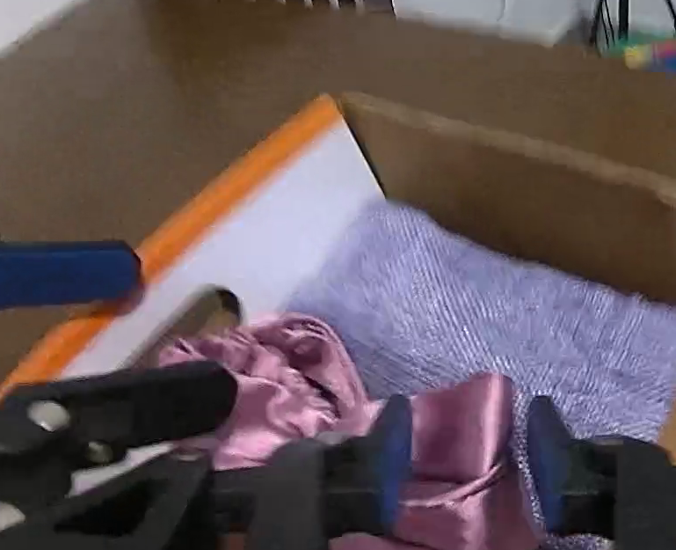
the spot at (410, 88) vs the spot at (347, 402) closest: spot at (347, 402)
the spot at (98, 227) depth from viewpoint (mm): 359
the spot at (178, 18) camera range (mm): 556
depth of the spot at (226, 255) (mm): 225
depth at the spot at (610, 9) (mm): 1452
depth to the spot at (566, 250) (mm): 217
